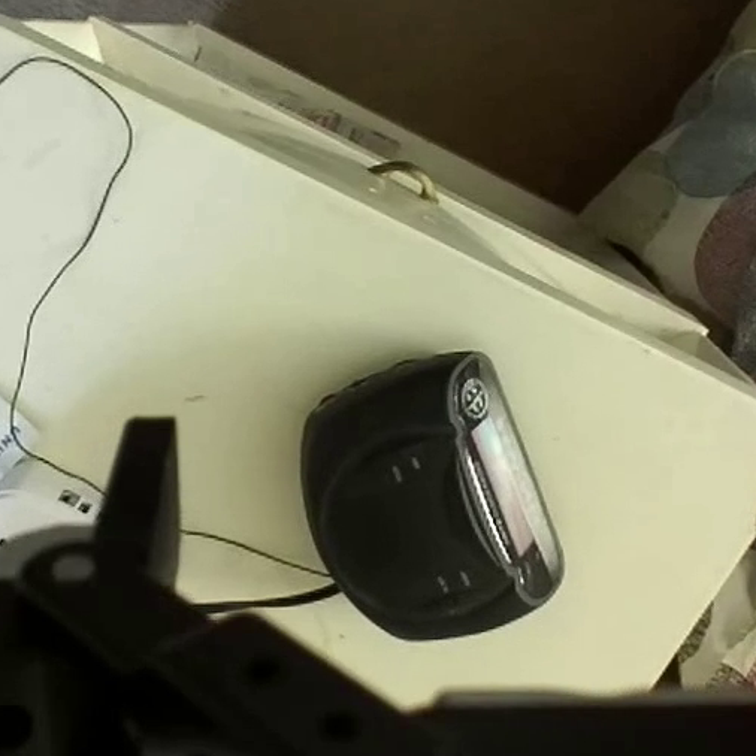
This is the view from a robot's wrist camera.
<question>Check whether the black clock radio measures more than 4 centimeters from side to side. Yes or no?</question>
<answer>Yes</answer>
